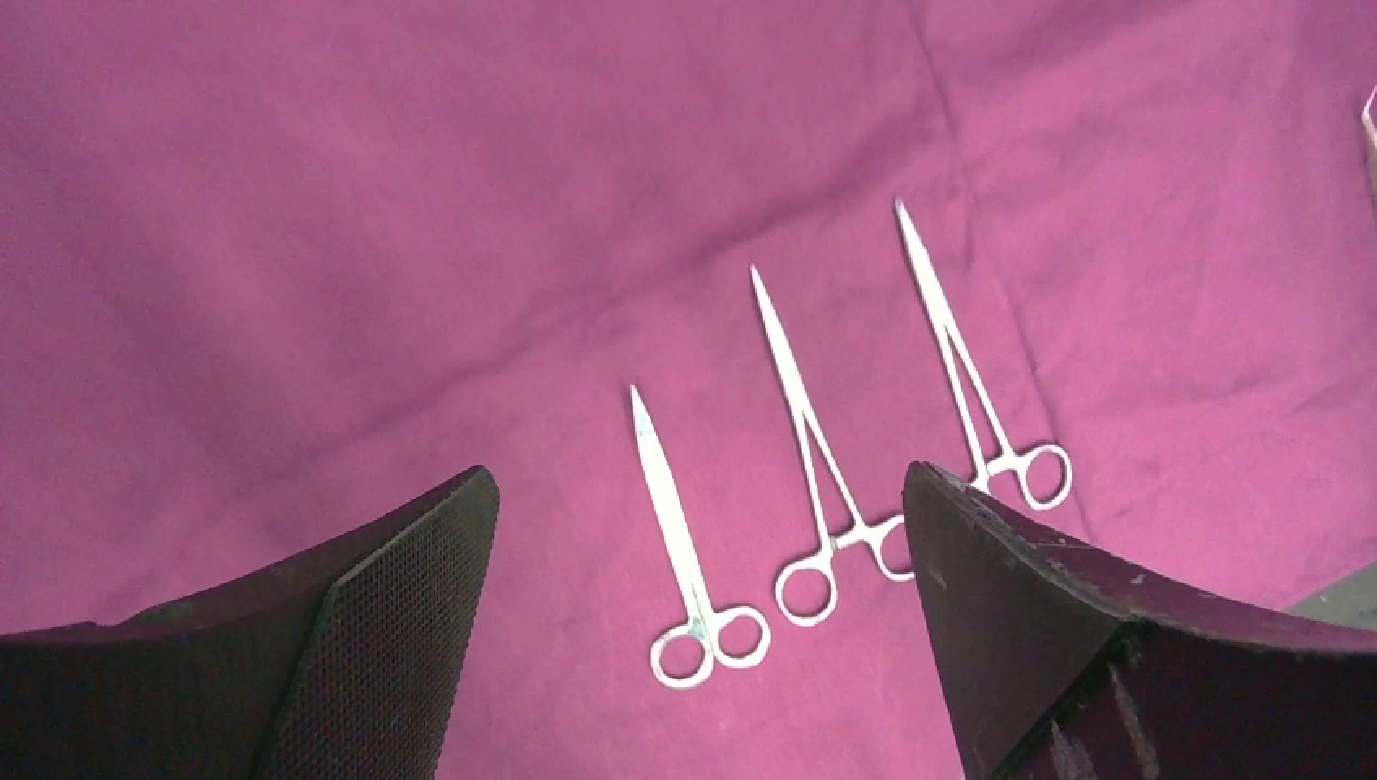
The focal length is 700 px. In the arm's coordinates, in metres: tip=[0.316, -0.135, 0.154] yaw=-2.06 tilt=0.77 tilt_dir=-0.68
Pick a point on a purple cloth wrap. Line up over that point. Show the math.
Purple cloth wrap: pixel (406, 212)
Where the gripper would land: (638, 398)
Error right in the image ≈ -0.084 m
Error up in the image ≈ 0.071 m
Image right, in the arm's axes = (cos(yaw), sin(yaw)) = (cos(-2.06), sin(-2.06)) = (-0.470, -0.883)
Image up, in the arm's axes = (-sin(yaw), cos(yaw)) = (0.883, -0.470)
Move = error right * image right + error up * image up = -0.084 * (-0.470, -0.883) + 0.071 * (0.883, -0.470) = (0.102, 0.041) m
Goal = tip + move = (0.316, -0.135) + (0.102, 0.041) = (0.418, -0.094) m
Distance to move = sqrt(0.102^2 + 0.041^2) = 0.110 m
Already lined up (within 0.02 m)? 0.110 >= 0.02, so no
